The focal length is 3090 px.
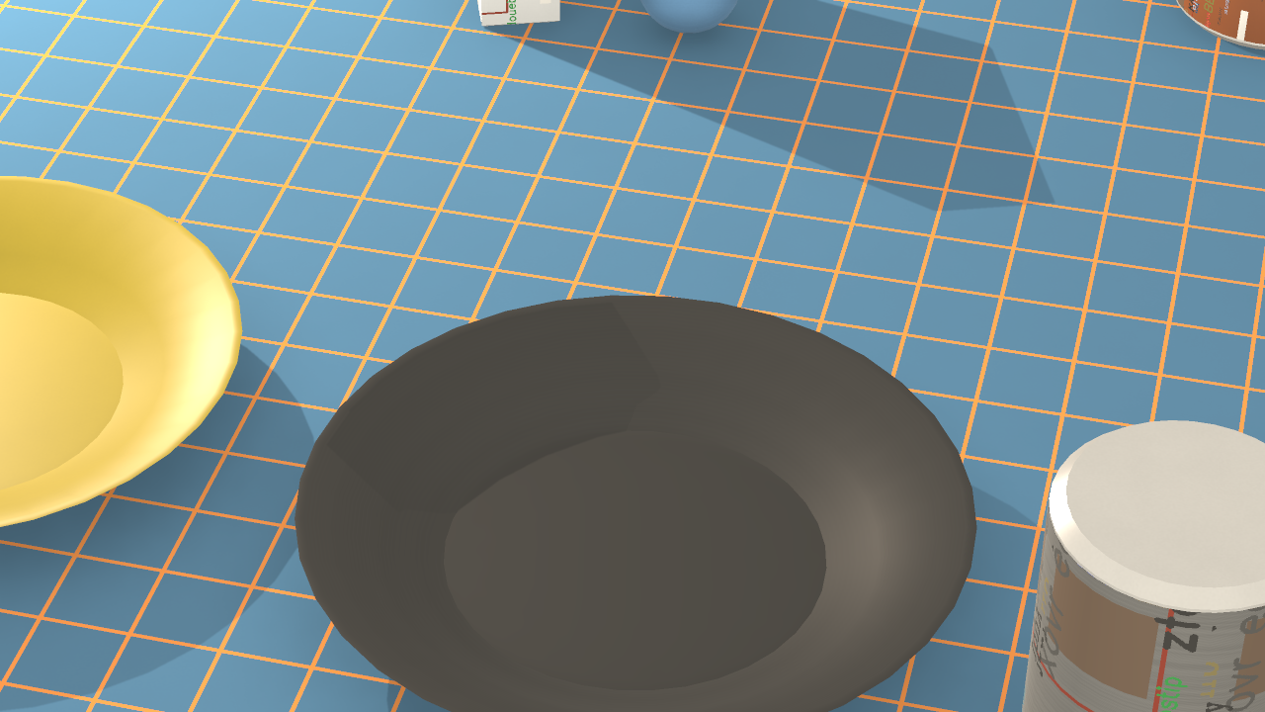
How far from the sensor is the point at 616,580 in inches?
36.97

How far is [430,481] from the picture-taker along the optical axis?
0.967 metres

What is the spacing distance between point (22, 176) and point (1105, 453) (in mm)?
423

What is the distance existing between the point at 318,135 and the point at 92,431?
0.182 metres

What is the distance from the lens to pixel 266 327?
1.040 metres

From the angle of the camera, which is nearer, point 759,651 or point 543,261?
point 759,651

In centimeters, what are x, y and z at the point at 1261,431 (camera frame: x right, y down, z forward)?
(20.4, 2.5, 100.3)

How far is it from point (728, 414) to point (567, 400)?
52mm

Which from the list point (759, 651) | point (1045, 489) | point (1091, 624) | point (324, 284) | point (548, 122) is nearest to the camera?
point (1091, 624)

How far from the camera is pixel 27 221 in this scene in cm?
105.7

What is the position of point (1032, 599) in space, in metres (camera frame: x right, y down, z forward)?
(0.122, 0.074, 0.941)

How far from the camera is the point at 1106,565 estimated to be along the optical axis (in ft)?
2.601

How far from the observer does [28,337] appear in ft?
3.372

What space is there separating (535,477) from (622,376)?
50 mm

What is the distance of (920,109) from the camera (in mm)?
1145

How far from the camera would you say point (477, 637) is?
919 mm

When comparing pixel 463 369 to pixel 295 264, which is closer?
pixel 463 369
